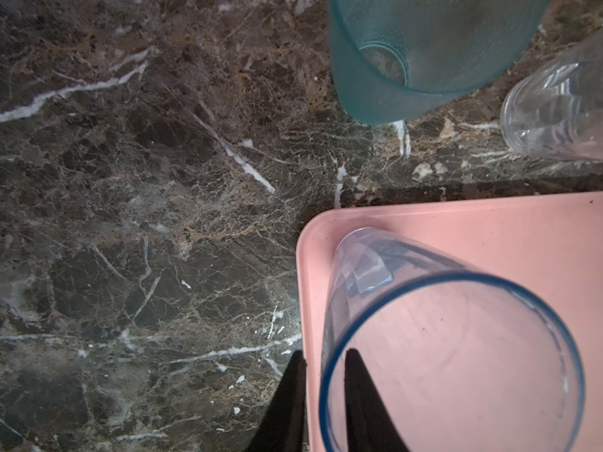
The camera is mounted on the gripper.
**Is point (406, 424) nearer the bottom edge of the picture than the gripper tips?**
Yes.

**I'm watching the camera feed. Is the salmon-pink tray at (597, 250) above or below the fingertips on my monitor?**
In the picture, the salmon-pink tray at (597, 250) is above the fingertips.

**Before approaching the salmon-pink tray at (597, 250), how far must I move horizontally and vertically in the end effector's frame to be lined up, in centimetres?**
Go 23.9 cm right and 3.3 cm down.

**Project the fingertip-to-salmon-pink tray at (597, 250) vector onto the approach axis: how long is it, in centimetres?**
11.9 cm forward.

